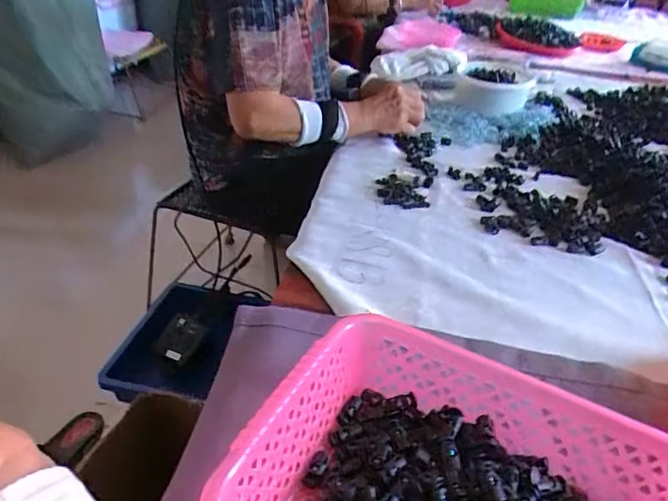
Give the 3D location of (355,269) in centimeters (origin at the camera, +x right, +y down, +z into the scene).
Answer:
(2.6, 2.3, 61.6)

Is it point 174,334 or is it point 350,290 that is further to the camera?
point 174,334

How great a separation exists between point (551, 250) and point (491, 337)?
0.212 m

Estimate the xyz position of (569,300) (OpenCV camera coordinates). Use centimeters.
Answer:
(27.0, 5.7, 57.3)

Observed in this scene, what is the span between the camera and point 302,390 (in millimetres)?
378

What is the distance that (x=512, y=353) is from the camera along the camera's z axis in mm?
509

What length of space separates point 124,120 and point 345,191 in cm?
198.9

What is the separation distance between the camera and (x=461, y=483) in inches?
13.99

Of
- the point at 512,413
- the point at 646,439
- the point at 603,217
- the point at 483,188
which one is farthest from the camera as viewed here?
the point at 483,188

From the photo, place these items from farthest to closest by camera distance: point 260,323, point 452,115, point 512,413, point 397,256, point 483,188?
point 452,115
point 483,188
point 397,256
point 260,323
point 512,413

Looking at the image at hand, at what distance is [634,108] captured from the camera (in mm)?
1072

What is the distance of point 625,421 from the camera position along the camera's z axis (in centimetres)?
35.8

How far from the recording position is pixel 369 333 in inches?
17.04

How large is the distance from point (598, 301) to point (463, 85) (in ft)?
2.090

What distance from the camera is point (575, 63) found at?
1412 mm

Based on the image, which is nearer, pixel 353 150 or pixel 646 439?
pixel 646 439

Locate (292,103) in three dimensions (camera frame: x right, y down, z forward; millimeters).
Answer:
(-67, -237, 812)

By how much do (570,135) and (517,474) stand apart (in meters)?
0.761

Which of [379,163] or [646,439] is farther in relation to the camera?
[379,163]

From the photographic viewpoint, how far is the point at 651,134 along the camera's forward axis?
990mm

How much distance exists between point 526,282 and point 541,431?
0.810 feet

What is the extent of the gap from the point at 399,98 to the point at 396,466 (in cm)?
67.7

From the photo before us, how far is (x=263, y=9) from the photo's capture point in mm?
789
